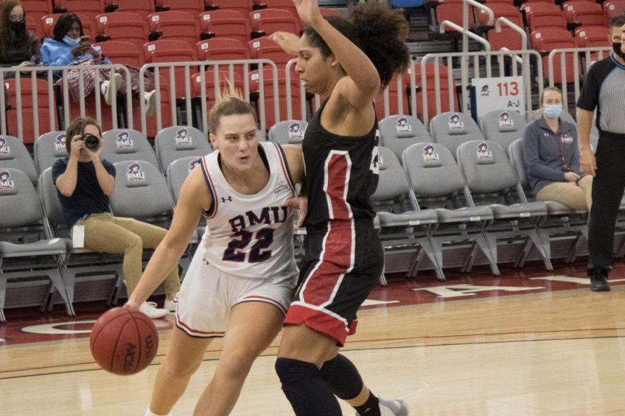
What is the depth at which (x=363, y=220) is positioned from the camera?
12.4 feet

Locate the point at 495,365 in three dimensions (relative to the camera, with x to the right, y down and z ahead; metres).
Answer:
(0.97, 0.83, 5.95)

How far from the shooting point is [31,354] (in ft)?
22.5

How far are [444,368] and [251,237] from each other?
2326 millimetres

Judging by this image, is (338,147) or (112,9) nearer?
(338,147)

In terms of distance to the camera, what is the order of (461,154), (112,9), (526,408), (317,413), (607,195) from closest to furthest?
(317,413) < (526,408) < (607,195) < (461,154) < (112,9)

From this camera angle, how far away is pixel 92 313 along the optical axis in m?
8.48

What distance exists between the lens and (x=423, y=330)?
7.13m

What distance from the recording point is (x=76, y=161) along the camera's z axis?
816 centimetres

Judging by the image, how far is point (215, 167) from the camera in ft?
12.9

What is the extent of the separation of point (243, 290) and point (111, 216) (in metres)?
4.59

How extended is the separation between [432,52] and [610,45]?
239 cm

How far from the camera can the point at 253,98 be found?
413 inches

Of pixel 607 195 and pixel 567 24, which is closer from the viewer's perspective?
pixel 607 195

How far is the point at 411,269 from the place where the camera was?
956cm

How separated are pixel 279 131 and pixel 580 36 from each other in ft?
16.9

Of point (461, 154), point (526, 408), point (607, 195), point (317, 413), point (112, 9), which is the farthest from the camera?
point (112, 9)

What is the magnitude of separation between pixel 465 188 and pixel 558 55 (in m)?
3.79

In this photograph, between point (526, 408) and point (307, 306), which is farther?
point (526, 408)

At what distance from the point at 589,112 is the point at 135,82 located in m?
3.96

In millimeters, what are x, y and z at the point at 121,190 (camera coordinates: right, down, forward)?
(-1486, -139, 8754)

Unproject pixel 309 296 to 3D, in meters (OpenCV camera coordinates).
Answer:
(-0.01, 0.28, 3.62)

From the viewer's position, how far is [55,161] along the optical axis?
874 cm
